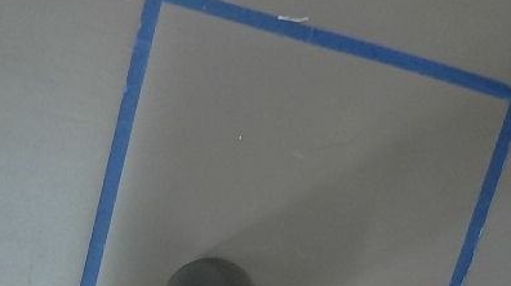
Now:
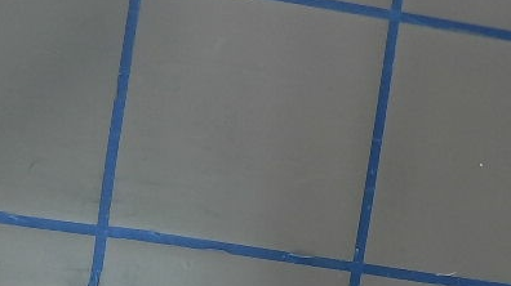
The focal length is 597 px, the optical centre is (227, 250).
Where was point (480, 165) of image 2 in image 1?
out of view
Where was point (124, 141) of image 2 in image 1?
out of view
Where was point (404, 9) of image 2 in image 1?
out of view
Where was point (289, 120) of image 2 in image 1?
out of view
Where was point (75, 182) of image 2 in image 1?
out of view
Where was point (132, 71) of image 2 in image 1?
out of view
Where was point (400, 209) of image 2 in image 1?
out of view
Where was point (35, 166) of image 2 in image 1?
out of view
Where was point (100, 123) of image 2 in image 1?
out of view
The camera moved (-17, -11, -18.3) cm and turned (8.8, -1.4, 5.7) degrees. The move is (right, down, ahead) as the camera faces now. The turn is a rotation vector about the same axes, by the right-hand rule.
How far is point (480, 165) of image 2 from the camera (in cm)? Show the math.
Match in image 1: out of view, so can't triangulate
Estimated depth ≈ 56.5 cm
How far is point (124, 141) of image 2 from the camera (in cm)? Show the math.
Match in image 1: out of view, so can't triangulate
Estimated depth ≈ 55.0 cm
